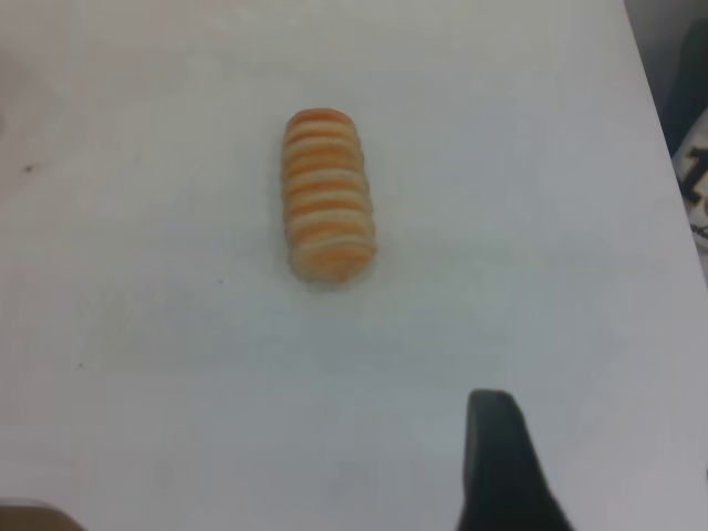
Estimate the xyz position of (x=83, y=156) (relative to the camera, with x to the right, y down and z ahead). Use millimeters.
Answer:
(-201, -87, 514)

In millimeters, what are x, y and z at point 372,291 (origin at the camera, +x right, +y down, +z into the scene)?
(17, 15, 474)

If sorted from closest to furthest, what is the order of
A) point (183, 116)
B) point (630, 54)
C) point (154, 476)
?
1. point (154, 476)
2. point (183, 116)
3. point (630, 54)

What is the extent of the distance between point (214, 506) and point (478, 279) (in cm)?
23.6

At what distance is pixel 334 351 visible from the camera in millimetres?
448

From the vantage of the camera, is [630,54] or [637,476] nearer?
[637,476]

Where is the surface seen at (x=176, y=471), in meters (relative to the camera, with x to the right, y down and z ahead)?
(-0.102, 0.119, 0.401)

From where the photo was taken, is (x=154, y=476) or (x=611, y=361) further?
(x=611, y=361)

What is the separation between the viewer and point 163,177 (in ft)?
1.675

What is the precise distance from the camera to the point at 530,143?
1.834 ft

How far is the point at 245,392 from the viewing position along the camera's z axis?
0.429 meters

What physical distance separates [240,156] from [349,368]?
195 mm

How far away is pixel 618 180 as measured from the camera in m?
0.547

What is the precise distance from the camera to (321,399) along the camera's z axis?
1.412 feet

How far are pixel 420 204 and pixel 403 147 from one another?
5.7 cm

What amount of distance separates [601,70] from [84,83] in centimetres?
44.7

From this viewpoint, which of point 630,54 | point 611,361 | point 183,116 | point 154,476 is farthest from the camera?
point 630,54

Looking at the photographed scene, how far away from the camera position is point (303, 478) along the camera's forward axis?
404mm

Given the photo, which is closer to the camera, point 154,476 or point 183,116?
point 154,476

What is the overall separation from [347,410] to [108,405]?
148 millimetres

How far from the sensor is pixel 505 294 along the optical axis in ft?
1.583

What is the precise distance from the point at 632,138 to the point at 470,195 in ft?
0.522

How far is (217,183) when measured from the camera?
512mm
